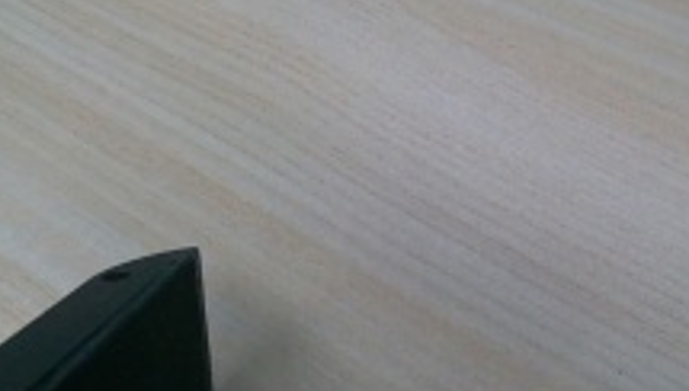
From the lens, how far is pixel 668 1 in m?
0.126

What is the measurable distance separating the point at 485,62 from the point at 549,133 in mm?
19

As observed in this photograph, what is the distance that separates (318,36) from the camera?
13.3 cm

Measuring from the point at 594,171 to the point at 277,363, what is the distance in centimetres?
5.9

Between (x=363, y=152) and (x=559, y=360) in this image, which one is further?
(x=363, y=152)

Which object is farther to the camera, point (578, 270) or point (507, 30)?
point (507, 30)

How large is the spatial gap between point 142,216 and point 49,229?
15 millimetres

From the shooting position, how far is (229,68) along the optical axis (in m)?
0.133

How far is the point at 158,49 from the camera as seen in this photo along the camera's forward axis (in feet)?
0.450

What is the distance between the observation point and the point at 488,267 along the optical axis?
10.7 centimetres

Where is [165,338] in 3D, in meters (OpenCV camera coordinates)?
(-0.018, 0.015, 0.077)

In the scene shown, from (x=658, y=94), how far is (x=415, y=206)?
4.8 cm

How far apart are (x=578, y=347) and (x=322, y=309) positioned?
0.039 m

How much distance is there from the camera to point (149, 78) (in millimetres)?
134

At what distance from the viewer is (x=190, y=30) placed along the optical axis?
0.138 metres

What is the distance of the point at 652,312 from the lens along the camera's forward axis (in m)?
0.099

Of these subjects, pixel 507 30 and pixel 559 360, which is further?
pixel 507 30

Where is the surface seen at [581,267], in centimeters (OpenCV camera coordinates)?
(3.7, 1.1, 10.4)

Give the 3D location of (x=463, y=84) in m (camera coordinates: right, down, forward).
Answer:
(0.021, -0.020, 0.124)

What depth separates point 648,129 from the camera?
11.4 centimetres
